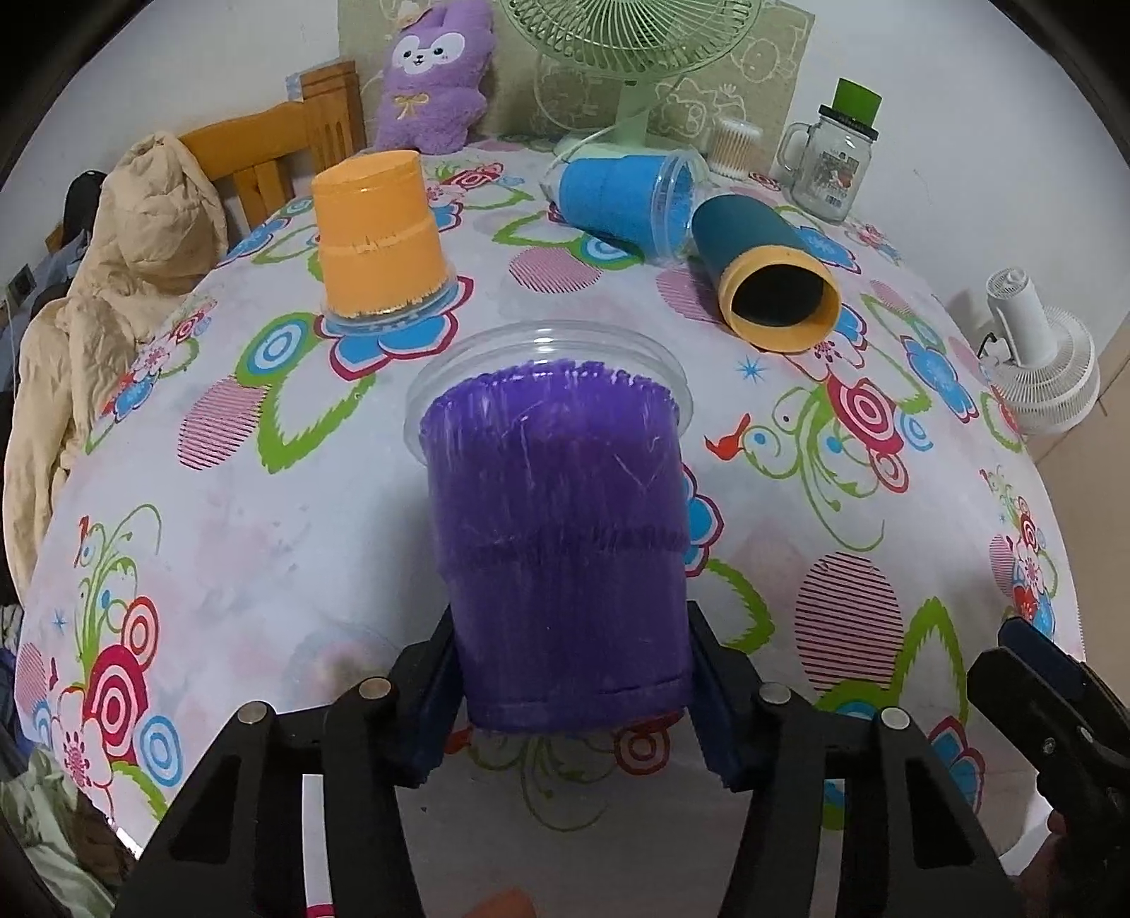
**In this image, is the purple cup at pixel (558, 537) narrower than 10 cm? Return a boolean.**
true

**Which is further into the scene, the blue cup at pixel (622, 202) or the orange cup at pixel (378, 234)?**
blue cup

**The orange cup at pixel (378, 234) from the flowered tablecloth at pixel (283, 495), distance in centimeters? No need to be exact. Leave out the unit.**
12

